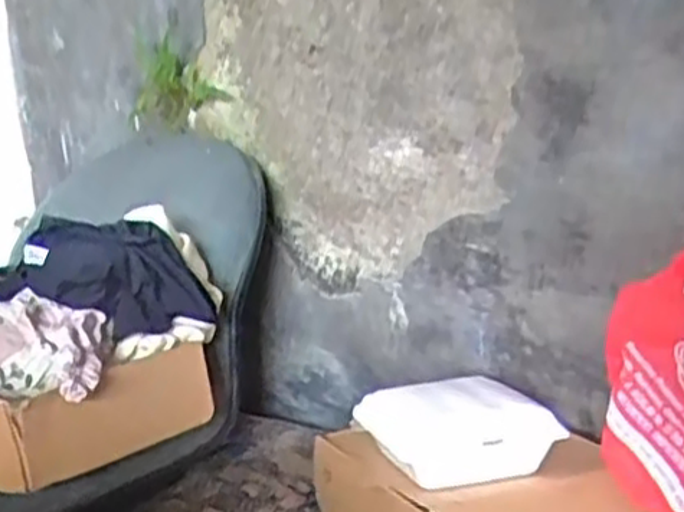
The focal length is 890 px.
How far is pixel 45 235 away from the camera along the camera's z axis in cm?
89.2

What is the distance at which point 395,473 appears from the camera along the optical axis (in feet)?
2.95

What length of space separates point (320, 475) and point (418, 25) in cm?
52.5

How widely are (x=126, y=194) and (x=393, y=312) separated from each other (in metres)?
0.42

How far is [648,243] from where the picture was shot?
1008 mm

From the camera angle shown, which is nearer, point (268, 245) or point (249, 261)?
point (249, 261)

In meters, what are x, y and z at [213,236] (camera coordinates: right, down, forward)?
(-0.165, -0.025, 1.144)

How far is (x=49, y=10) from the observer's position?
1.44 m

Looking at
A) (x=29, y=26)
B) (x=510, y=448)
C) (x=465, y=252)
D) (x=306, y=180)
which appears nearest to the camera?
(x=510, y=448)

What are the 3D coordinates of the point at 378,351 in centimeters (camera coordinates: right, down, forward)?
(4.9, 13.2, 123.4)

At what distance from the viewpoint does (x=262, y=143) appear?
1.24 meters

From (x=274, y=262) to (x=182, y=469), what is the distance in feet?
1.05

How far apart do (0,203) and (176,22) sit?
604mm

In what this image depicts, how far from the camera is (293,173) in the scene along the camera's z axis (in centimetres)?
123.0

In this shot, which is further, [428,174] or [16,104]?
[16,104]

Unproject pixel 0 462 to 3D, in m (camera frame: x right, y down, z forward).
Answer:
(-0.344, 0.208, 0.890)

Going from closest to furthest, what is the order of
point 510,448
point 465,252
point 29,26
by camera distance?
point 510,448
point 465,252
point 29,26

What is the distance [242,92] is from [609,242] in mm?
543

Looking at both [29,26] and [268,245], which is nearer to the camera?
[268,245]

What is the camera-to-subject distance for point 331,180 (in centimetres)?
119.5

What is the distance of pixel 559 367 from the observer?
3.578 feet

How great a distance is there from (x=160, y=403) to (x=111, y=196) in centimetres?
42.2

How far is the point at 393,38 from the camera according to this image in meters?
1.05
